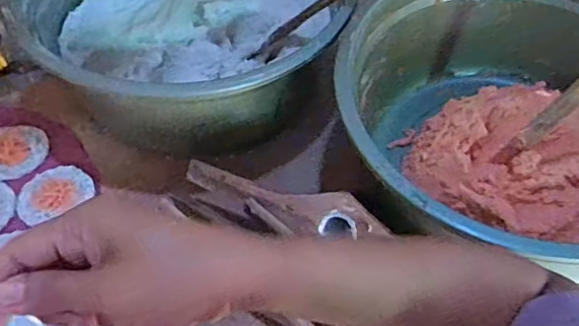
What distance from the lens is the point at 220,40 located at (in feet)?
2.685

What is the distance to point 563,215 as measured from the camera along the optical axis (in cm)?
57.0

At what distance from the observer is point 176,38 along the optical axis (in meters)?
0.787

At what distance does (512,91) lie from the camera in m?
0.716

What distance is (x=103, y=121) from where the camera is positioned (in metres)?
0.763

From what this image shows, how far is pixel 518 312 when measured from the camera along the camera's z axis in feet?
1.212

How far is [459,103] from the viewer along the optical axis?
0.718 metres

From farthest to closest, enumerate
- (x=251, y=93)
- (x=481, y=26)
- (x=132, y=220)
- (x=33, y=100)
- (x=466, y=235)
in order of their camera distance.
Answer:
1. (x=33, y=100)
2. (x=481, y=26)
3. (x=251, y=93)
4. (x=466, y=235)
5. (x=132, y=220)

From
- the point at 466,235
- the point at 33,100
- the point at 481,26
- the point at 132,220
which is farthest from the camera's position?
the point at 33,100

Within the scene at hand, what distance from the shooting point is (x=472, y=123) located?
2.226 feet

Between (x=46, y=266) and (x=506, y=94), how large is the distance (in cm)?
59.1

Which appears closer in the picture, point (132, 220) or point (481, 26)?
point (132, 220)

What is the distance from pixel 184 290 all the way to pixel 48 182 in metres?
0.467

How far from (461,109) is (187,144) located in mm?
348

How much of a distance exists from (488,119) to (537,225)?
163mm

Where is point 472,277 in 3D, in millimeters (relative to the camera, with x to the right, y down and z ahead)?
(124, 78, 380)

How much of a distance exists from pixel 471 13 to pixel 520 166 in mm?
237

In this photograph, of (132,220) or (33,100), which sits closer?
(132,220)

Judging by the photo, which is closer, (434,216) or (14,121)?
(434,216)

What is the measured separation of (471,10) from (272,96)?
29.0 centimetres

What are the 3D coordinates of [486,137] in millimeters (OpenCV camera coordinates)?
(243, -31, 684)

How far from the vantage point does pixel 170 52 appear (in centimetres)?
77.7

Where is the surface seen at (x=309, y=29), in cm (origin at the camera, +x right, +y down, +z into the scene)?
(2.8, -17.8, 75.9)
